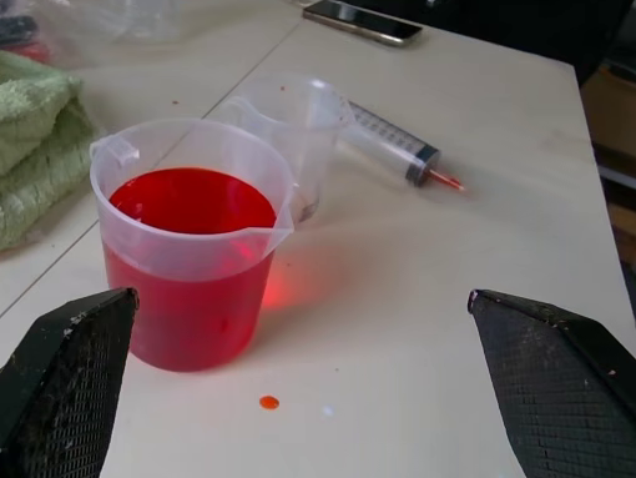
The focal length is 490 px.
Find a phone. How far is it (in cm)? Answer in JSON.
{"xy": [382, 29], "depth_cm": 69.6}
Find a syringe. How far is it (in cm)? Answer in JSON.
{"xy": [385, 141], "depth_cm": 43.1}
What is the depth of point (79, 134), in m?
0.399
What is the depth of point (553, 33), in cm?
81.5
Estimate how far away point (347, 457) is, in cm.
25.2
